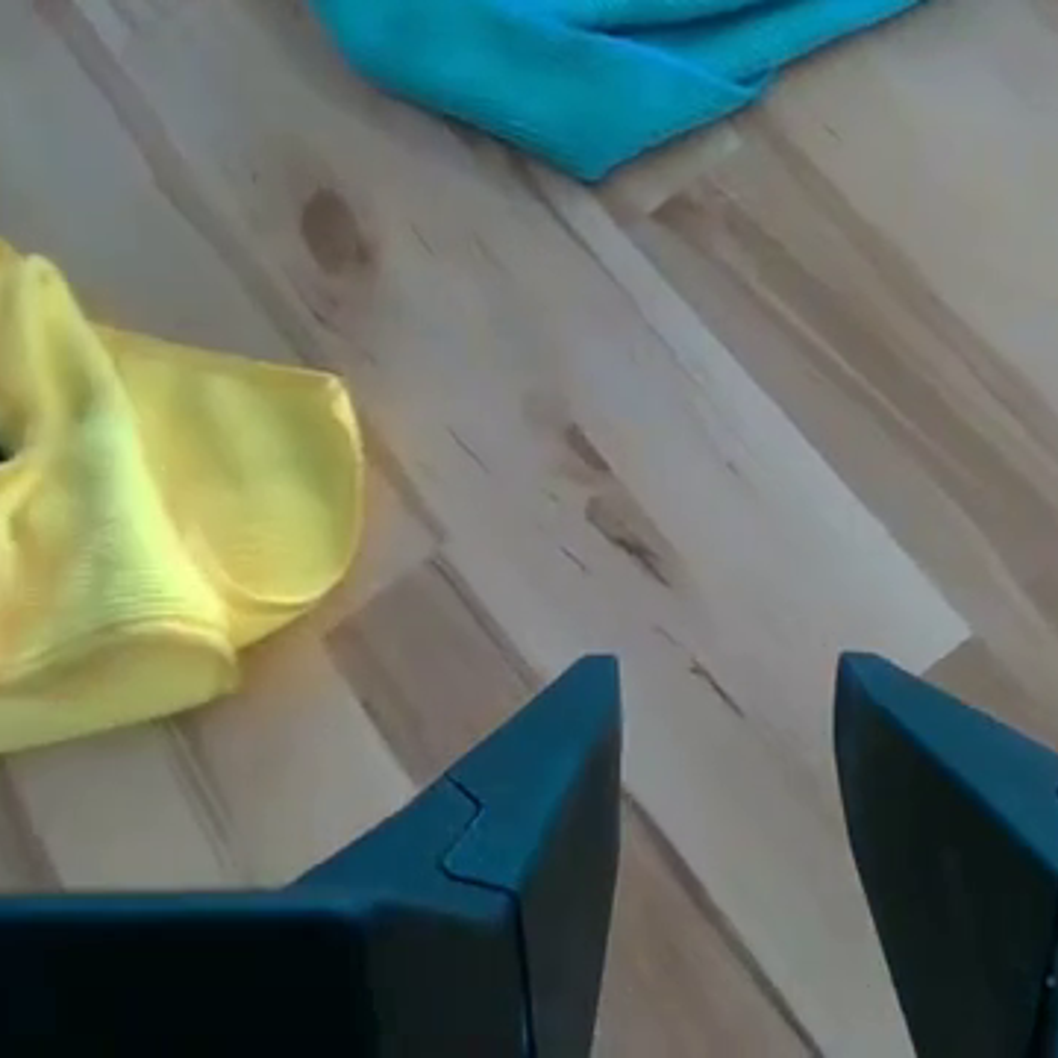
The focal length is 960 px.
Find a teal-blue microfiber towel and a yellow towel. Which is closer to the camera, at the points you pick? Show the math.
Teal-blue microfiber towel: pixel (583, 77), depth ≈ 26.8 cm
Yellow towel: pixel (60, 589), depth ≈ 22.5 cm
Comparison: 22.5 < 26.8
Answer: yellow towel
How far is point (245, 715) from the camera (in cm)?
24.7
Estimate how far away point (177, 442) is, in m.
0.261
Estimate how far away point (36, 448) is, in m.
0.244
